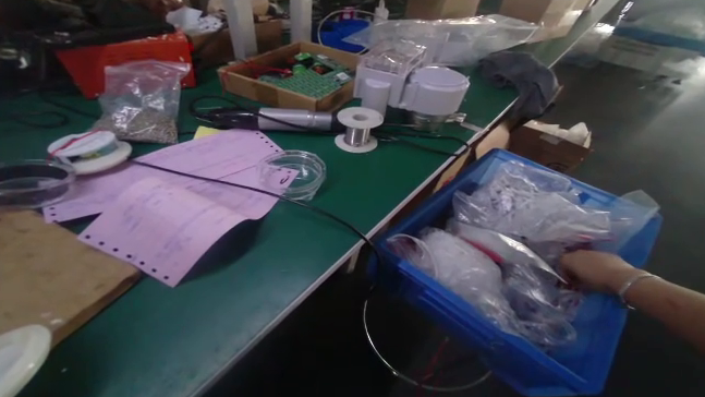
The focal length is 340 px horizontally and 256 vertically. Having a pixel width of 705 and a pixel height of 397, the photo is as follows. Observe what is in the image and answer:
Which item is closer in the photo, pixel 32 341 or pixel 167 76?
pixel 32 341

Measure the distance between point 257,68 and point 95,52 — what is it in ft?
0.733

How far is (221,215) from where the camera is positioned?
11.68 inches

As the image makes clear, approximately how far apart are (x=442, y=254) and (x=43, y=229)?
45.1 centimetres

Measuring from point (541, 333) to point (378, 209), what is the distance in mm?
274

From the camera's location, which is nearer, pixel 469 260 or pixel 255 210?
pixel 255 210

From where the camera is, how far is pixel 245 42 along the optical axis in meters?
0.528

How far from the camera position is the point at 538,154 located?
5.016 ft

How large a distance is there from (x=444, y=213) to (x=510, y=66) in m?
0.386

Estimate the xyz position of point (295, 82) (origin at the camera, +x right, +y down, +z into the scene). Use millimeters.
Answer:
(-97, -256, 537)

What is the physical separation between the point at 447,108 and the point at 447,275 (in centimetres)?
30.3

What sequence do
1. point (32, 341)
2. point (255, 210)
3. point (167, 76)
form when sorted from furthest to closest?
point (167, 76)
point (255, 210)
point (32, 341)

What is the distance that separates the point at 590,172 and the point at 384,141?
1961mm

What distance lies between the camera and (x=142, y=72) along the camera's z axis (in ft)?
1.523

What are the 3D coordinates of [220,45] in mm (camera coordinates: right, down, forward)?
(-246, -371, 571)

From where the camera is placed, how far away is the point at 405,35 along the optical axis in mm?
597

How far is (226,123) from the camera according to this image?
0.435 m

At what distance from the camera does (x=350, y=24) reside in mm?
703

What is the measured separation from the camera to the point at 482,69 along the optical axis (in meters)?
0.639

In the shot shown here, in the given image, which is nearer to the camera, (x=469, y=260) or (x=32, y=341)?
(x=32, y=341)

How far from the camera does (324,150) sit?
0.448m

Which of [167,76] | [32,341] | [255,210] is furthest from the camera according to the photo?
[167,76]

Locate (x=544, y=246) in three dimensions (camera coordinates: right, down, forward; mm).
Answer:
(306, 96, 570)
